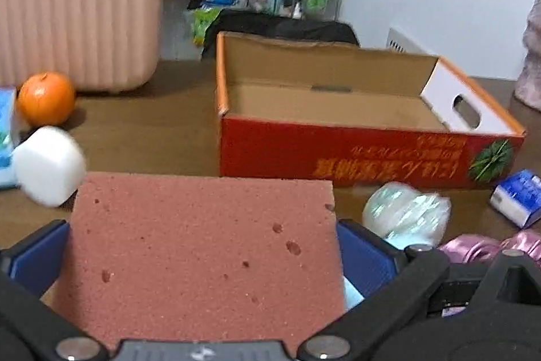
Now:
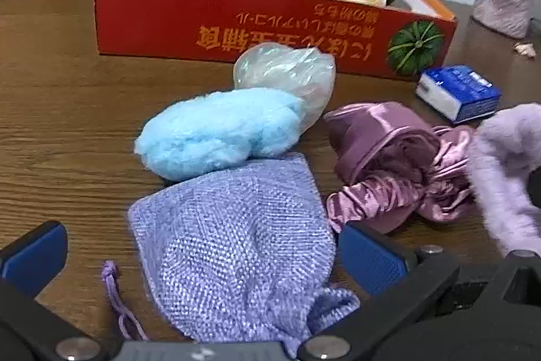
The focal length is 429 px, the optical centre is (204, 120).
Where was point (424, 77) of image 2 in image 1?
[498, 189]
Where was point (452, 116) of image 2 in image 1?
[521, 224]
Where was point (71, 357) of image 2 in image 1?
on the gripper
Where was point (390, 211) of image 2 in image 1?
hidden
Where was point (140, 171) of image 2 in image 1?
hidden
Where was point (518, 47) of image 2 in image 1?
out of view
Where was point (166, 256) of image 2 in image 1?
out of view
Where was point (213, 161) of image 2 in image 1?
hidden
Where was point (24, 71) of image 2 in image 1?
hidden
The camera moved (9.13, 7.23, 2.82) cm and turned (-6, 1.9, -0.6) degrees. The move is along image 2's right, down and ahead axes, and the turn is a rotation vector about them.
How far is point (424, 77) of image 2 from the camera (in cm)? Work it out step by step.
Match in image 1: (498, 189)
Lens distortion: too large to triangulate
Depth by eye ≈ 33.9 cm
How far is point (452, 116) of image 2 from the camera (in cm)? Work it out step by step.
Match in image 1: (521, 224)
Lens distortion: too large to triangulate
Depth by eye ≈ 31.6 cm
